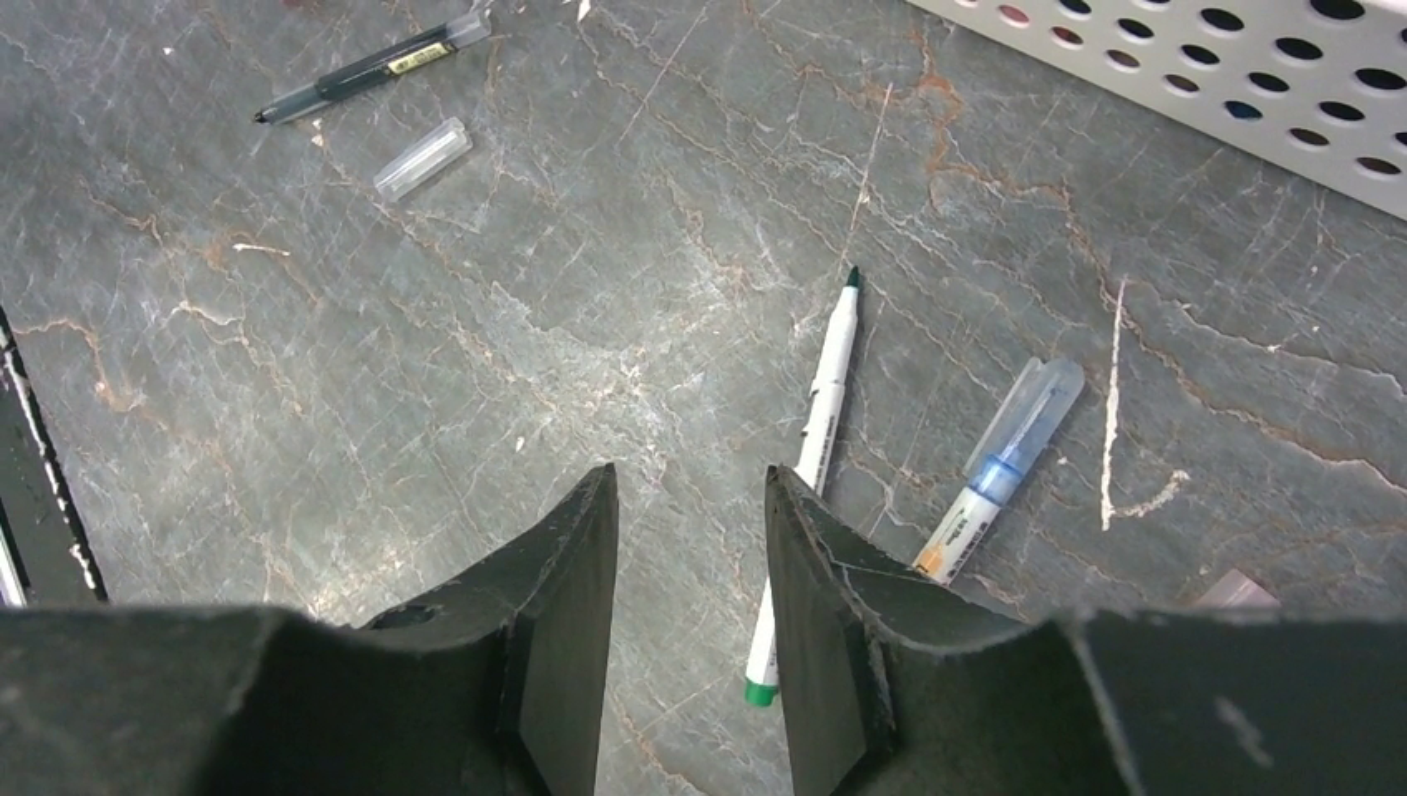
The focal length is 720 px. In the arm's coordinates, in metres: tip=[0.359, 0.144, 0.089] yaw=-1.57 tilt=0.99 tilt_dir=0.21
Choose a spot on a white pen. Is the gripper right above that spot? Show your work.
White pen: pixel (828, 388)
Going straight down, the gripper lands at: (773, 471)
Gap right in the picture ~ 0.019 m
Gap up in the picture ~ 0.025 m
Picture right, in the arm's axes = (cos(yaw), sin(yaw)) = (cos(-1.57), sin(-1.57)) = (0.001, -1.000)
Picture up, in the arm's axes = (-sin(yaw), cos(yaw)) = (1.000, 0.001)
Move = gap right * picture right + gap up * picture up = 0.019 * (0.001, -1.000) + 0.025 * (1.000, 0.001) = (0.025, -0.019) m
Target = tip + move = (0.359, 0.144) + (0.025, -0.019) = (0.384, 0.125) m
Length of the move = sqrt(0.025**2 + (-0.019)**2) = 0.031 m
Lined up (within 0.02 m)? 0.031 >= 0.02, so no
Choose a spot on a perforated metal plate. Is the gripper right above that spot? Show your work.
Perforated metal plate: pixel (1276, 73)
Going straight down, the gripper lands at: (773, 471)
Gap right in the picture ~ 0.119 m
Gap up in the picture ~ 0.085 m
Picture right, in the arm's axes = (cos(yaw), sin(yaw)) = (cos(-1.57), sin(-1.57)) = (0.001, -1.000)
Picture up, in the arm's axes = (-sin(yaw), cos(yaw)) = (1.000, 0.001)
Move = gap right * picture right + gap up * picture up = 0.119 * (0.001, -1.000) + 0.085 * (1.000, 0.001) = (0.085, -0.119) m
Target = tip + move = (0.359, 0.144) + (0.085, -0.119) = (0.444, 0.025) m
Length of the move = sqrt(0.085**2 + (-0.119)**2) = 0.146 m
Lined up (within 0.02 m)? 0.146 >= 0.02, so no
